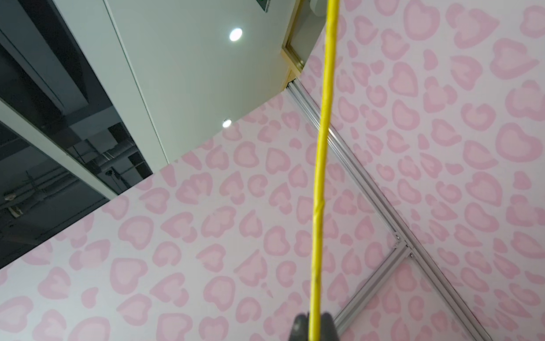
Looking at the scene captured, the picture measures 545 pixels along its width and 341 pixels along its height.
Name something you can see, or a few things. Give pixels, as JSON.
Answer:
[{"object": "yellow cable", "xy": [325, 125]}]

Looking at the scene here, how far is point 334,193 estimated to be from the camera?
0.831 m

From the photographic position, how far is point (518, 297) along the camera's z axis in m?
0.609

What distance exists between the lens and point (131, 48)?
2.023 metres

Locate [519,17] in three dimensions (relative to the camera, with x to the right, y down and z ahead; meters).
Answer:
(0.352, -0.204, 0.372)

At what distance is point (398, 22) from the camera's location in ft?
1.745

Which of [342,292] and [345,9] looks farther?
[342,292]

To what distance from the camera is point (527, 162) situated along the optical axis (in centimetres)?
45.5

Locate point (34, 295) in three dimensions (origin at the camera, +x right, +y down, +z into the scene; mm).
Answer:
(-467, 232, 665)

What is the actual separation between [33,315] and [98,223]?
187 mm

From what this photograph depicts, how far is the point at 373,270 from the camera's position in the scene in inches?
31.07

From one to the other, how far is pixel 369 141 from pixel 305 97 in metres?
0.228

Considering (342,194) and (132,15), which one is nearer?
(342,194)

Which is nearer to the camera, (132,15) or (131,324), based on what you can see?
(131,324)

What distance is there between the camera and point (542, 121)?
409 mm

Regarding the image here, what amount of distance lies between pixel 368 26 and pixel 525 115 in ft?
1.086

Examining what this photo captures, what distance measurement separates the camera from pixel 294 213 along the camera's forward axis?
798 millimetres

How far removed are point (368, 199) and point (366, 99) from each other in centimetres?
28.8
